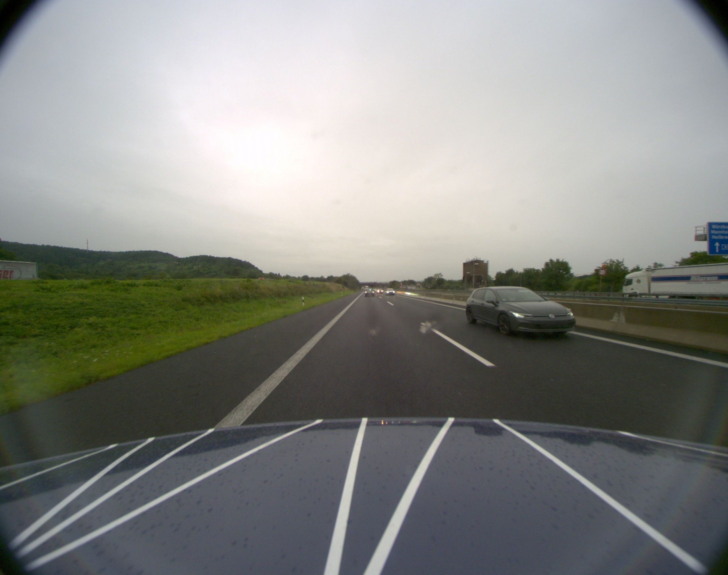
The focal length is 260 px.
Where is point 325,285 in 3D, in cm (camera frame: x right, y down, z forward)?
(-993, -124, 6285)

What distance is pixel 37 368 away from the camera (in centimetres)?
604

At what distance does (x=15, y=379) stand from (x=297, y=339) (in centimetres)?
602

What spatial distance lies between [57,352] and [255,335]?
503cm

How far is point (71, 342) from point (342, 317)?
33.7ft

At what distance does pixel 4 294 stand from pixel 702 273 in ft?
159

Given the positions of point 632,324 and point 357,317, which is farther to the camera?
point 357,317

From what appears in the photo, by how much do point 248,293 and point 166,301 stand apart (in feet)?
25.4

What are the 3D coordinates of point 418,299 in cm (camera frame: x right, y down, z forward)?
(643, 114, 3085)

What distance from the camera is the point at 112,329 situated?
9049 millimetres

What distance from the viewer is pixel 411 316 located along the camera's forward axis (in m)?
14.0

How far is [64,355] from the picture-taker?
6793 millimetres

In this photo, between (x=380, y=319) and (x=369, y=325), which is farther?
(x=380, y=319)

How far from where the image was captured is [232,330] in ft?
34.3

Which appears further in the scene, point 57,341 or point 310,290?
point 310,290

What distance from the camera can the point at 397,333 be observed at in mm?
9055

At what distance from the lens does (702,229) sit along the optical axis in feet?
92.3

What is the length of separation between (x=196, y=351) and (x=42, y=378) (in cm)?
279

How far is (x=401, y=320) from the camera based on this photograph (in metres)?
12.5

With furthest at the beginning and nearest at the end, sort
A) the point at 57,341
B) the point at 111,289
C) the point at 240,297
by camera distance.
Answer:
the point at 240,297, the point at 111,289, the point at 57,341

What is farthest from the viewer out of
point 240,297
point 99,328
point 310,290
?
point 310,290

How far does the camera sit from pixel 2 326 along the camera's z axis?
22.9ft

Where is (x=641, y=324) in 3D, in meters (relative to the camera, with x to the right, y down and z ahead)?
(7.30, 0.90, 6.77)
